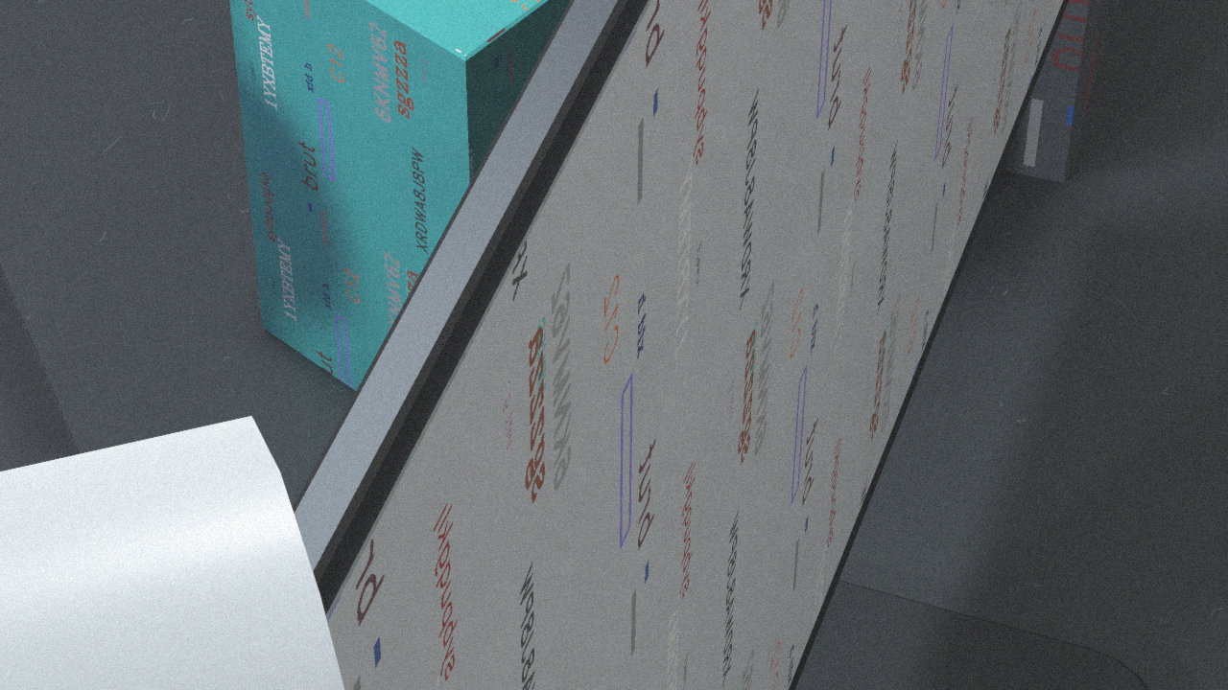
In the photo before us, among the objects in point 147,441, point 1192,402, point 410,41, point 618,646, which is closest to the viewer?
point 147,441

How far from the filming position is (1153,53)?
115.7 cm

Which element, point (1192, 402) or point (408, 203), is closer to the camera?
point (408, 203)

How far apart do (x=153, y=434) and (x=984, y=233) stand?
271 mm

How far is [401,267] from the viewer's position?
98.8 cm

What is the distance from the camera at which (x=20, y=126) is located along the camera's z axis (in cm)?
113.0

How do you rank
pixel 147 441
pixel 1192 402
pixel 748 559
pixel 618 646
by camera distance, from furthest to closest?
pixel 1192 402 → pixel 748 559 → pixel 618 646 → pixel 147 441

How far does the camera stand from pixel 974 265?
108.8cm

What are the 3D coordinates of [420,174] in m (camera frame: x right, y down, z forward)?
(-0.053, -0.047, 0.952)

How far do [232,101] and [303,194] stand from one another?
0.146 m

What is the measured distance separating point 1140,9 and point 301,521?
777mm

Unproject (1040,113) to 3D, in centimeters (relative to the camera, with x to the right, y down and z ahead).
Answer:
(13.6, -7.4, 109.4)

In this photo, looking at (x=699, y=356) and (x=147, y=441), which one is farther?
(x=699, y=356)

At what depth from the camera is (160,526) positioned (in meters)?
0.318

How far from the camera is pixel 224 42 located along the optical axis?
115.8 cm

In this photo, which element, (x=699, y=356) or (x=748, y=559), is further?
(x=748, y=559)

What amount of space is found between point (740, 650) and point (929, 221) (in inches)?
6.03

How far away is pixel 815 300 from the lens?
724mm

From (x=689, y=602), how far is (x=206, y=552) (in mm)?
362

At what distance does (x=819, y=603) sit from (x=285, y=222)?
25.6cm

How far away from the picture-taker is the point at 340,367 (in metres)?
1.047

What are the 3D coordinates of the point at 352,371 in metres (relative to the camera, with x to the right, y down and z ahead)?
(-0.079, 0.008, 1.043)

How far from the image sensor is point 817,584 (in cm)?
82.4
